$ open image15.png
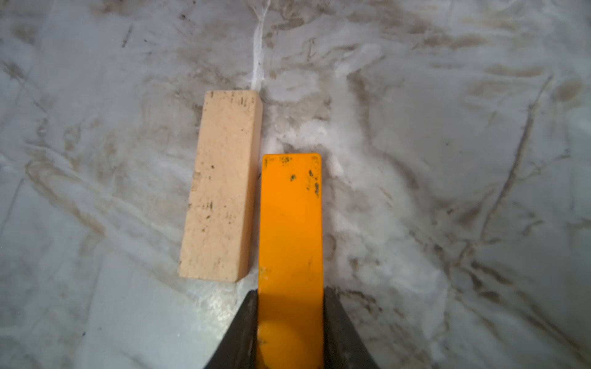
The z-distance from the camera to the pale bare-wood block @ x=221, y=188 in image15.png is 4 in.
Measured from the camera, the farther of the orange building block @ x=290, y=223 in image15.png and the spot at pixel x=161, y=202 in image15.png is the spot at pixel x=161, y=202 in image15.png.
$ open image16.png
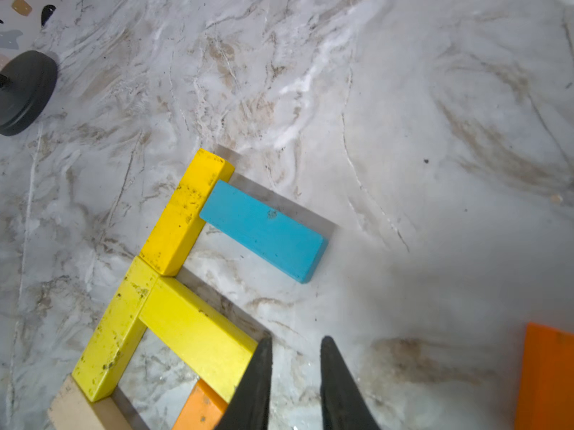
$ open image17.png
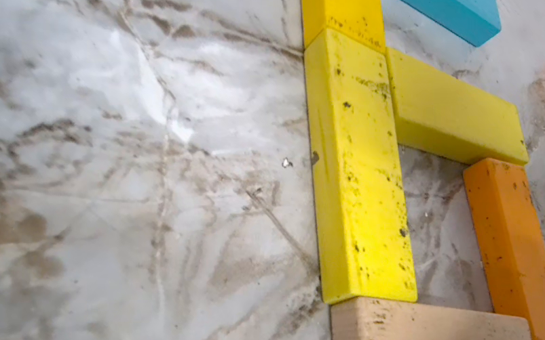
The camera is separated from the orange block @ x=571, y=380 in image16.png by 4 in.
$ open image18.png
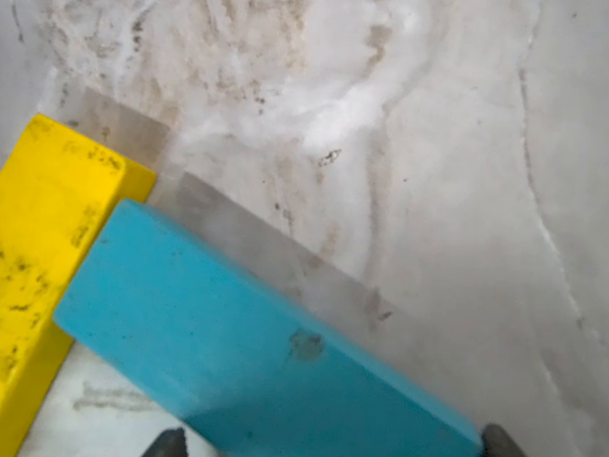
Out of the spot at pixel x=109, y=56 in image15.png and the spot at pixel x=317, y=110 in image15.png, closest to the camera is the spot at pixel x=317, y=110 in image15.png.
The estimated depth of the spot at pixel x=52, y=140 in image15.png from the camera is 5 in.
